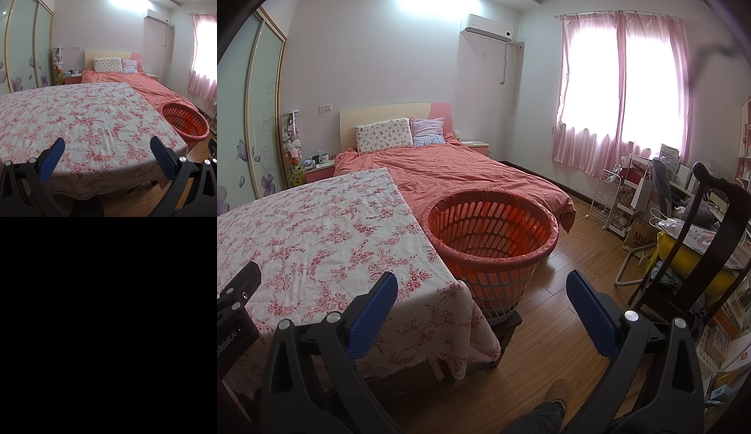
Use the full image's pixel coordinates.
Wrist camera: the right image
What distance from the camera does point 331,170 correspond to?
5.695ft

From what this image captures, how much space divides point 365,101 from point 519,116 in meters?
2.321

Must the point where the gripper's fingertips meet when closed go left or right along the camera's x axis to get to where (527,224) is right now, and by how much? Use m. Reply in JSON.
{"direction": "right", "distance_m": 0.109}

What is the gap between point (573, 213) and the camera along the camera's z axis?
1.322 meters

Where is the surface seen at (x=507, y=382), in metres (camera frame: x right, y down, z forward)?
(0.106, 0.703, 0.661)

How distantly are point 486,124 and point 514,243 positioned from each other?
2924 millimetres

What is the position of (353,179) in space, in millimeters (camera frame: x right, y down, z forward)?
(-403, -123, 544)

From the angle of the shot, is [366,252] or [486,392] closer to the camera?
[366,252]

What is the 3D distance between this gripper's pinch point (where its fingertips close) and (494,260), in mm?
174

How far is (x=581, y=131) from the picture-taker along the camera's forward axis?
2174 millimetres

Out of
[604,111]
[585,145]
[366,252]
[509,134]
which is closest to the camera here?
[366,252]

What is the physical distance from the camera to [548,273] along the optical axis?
1.291 m

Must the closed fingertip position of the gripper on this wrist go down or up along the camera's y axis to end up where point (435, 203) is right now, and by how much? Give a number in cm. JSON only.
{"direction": "up", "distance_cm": 7.0}

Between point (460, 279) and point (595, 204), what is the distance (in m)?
2.400

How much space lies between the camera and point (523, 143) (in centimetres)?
310.2

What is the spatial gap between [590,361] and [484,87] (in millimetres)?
3384

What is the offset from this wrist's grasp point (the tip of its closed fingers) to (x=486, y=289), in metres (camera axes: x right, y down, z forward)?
(0.005, 0.092, 0.223)

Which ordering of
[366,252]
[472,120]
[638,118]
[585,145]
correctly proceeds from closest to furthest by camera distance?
1. [366,252]
2. [638,118]
3. [585,145]
4. [472,120]

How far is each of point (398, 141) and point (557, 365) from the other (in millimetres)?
2473

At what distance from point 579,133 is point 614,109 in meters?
0.579

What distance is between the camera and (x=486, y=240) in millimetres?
583

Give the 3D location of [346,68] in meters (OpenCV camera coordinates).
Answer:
(-1.641, -1.799, 1.538)

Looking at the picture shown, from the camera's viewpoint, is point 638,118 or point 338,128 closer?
point 638,118

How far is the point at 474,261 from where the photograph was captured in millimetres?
297

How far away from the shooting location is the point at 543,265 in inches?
53.04

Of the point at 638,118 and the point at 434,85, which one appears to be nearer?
the point at 638,118

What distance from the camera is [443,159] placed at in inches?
70.60
